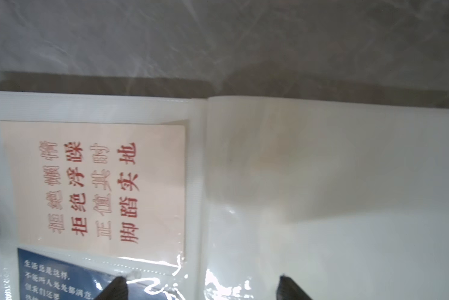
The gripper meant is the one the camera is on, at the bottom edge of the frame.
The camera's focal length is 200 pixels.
How far above or below the gripper's pointing line is the cream card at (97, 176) in the wrist camera image? Report lengths in centimeters.
The up/down move of the end effector in its own frame that lines it up with the cream card is 2.1 centimeters up.
With respect to the gripper, is the cream card located on the left or on the right?
Relative to the end effector, the cream card falls on the left.
In the direction the gripper is pointing, how far off is the cream card? Report lengths in centimeters.
The forward offset of the cream card from the gripper's fingertips along the gripper's axis is 6.5 centimeters.
